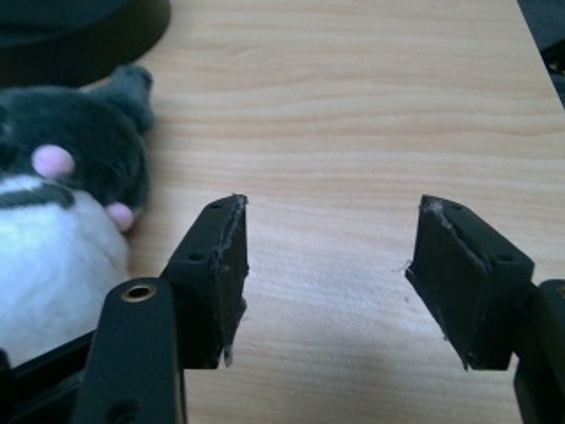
[request] Distance of pixel column 518, row 272 from the lens in mm?
[reply] Around 70 mm
[request] Camera-to-pixel column 389, row 36 range in mm?
[reply] Around 231 mm
[request] Distance, pixel column 75, row 204 to pixel column 112, row 207 in mm?
[reply] Around 20 mm
